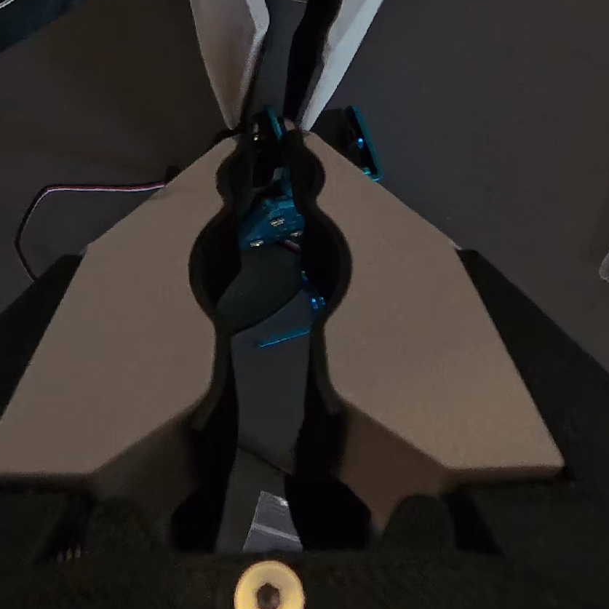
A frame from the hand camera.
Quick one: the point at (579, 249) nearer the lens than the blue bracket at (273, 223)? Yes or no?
no

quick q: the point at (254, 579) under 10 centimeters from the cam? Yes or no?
yes

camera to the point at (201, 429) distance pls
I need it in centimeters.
7.4 centimeters

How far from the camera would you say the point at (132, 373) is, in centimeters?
7.8 centimeters

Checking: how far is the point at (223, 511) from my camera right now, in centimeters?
20.9 centimeters

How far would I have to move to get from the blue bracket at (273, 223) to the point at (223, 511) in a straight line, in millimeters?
102 millimeters

